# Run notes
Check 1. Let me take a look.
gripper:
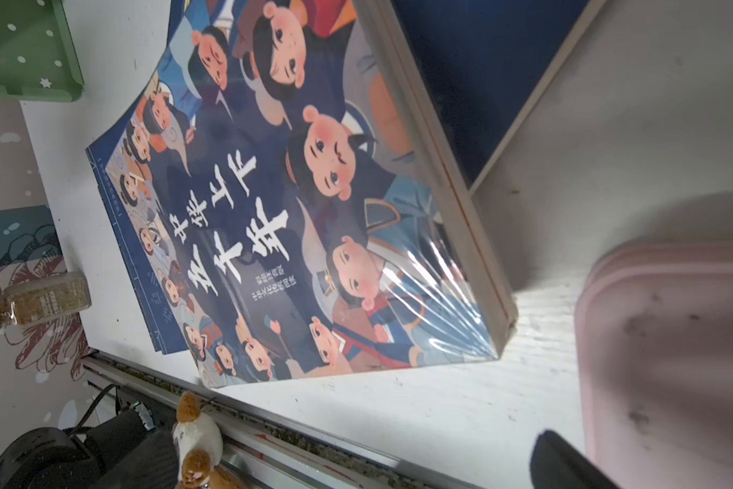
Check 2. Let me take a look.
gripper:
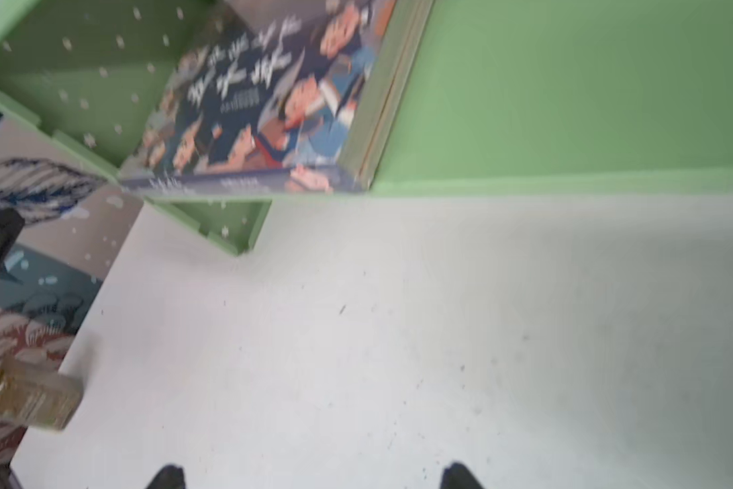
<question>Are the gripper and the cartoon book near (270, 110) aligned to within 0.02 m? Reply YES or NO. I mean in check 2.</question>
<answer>NO</answer>
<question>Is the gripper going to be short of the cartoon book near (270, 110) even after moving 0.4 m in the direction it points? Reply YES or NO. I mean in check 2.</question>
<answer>NO</answer>
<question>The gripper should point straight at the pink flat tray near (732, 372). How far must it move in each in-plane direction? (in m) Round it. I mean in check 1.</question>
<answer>right: 0.09 / up: 0.02</answer>
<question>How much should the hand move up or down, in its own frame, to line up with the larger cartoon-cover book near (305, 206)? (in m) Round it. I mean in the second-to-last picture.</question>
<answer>up: 0.03</answer>
